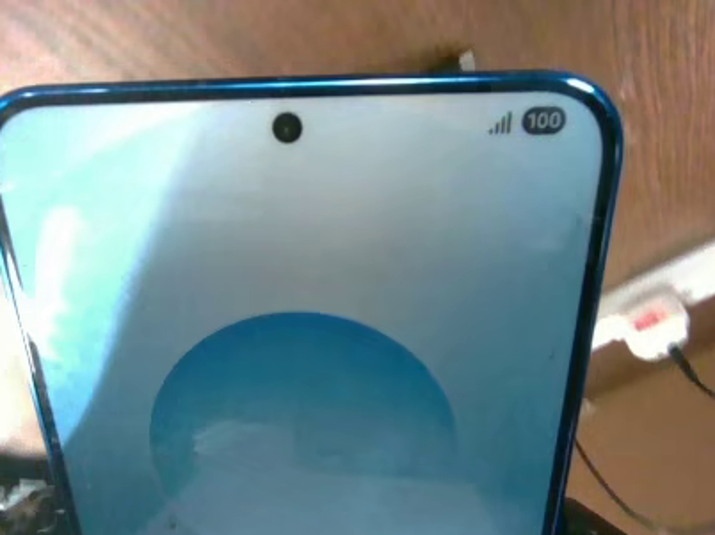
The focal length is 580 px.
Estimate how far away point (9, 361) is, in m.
0.335
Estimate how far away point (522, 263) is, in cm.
7.0
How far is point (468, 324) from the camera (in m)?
0.074
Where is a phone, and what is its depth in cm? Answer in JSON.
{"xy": [303, 247], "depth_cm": 7.1}
